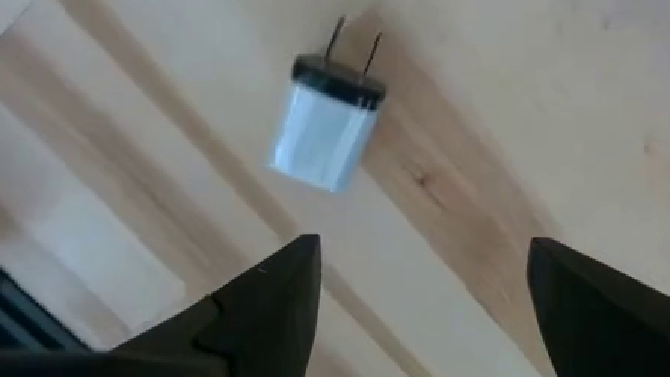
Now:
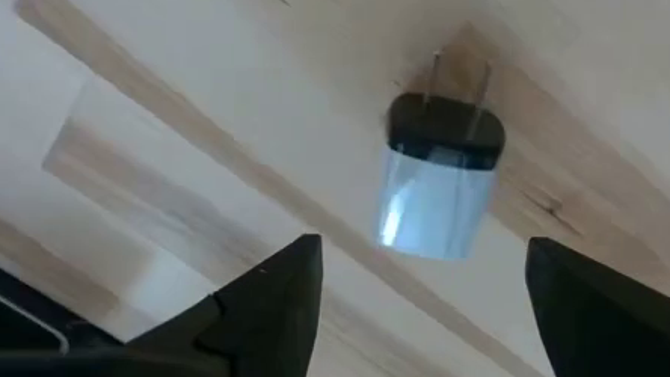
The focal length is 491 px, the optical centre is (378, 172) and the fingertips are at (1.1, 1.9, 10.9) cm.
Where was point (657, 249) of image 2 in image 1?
[506, 232]
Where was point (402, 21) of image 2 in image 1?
out of view
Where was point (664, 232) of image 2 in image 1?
[512, 216]
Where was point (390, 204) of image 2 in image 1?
[285, 128]
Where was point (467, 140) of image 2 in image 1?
[357, 84]
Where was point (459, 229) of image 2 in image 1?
[338, 161]
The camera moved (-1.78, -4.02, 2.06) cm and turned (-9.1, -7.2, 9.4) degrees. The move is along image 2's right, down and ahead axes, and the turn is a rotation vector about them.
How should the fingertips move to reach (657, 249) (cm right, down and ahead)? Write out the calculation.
Same point in image 1: (506, 232)
Lens distortion: small
Without the rotation = (506, 232) rotated by (9.1, 7.2, -9.4) degrees = (576, 127)
Parallax in y = 127 − 249 = -122 px
Pixels from centre = 127 − 172 = -45 px
Depth = (focal length × move down − pixels from centre × move ahead) ÷ parallax = (491 × (-4.02) − (-45) × 2.06) ÷ (-122) = (-1973.82 − (-92.7)) ÷ (-122) = -1881.12 ÷ (-122) = 15.4 cm
Right of the camera = (x − centre x) × depth ÷ focal length = (657 − 378) × 15.4 ÷ 491 = 8.8 cm
Down from the camera = (y − centre y) × depth ÷ focal length = (249 − 172) × 15.4 ÷ 491 = 2.4 cm
From the fingertips = (right, down, depth) − fingertips = (8.8, 2.4, 15.4) − (1.1, 1.9, 10.9) = (7.7, 0.5, 4.5) cm
Would the fingertips close on that exact spot? no
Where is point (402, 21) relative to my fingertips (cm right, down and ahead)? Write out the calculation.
Same point in image 1: out of view, so can't triangulate
Depth ≈ 12.8 cm
Right of the camera = (x − centre x) × depth ÷ focal length = (402 − 378) × 12.8 ÷ 491 = 0.6 cm
Down from the camera = (y − centre y) × depth ÷ focal length = (21 − 172) × 12.8 ÷ 491 = -3.9 cm
From the fingertips = (right, down, depth) − fingertips = (0.6, -3.9, 12.8) − (1.1, 1.9, 10.9) = (-0.5, -5.8, 1.9) cm
Would the fingertips close on that exact spot? no
